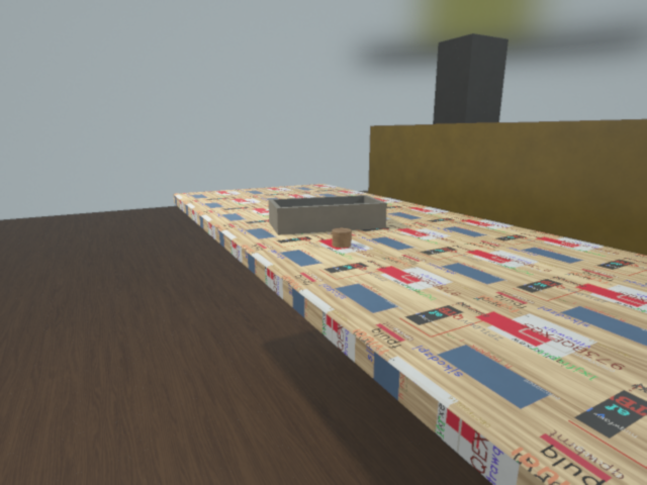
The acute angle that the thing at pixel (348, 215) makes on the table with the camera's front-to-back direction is 74 degrees.
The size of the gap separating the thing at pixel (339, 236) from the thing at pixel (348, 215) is 7.6 cm.
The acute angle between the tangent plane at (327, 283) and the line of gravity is 90 degrees.
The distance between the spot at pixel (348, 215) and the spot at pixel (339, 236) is 11.7 cm.
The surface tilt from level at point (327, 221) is 90 degrees.
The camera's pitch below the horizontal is 15 degrees.
